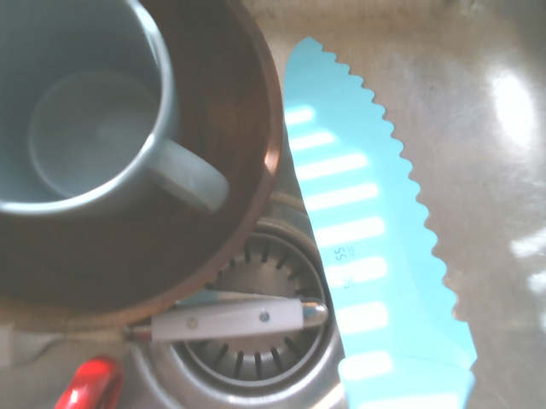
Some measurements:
- How far is pixel column 346, row 380 away from pixel column 2, row 32? (in metres) Answer in a sentence.
- I get 0.226 metres.
- How far back from the lens is the turquoise knife @ column 358, row 231? (in metres) Answer in a sentence.
- I'd say 0.279 metres.
- How far off is pixel column 348, row 260 from whoever took this picture? (in metres) Tell me briefly.
- Depth: 0.276 metres.
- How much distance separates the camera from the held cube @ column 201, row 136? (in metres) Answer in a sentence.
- I don't see the held cube anywhere in the frame.
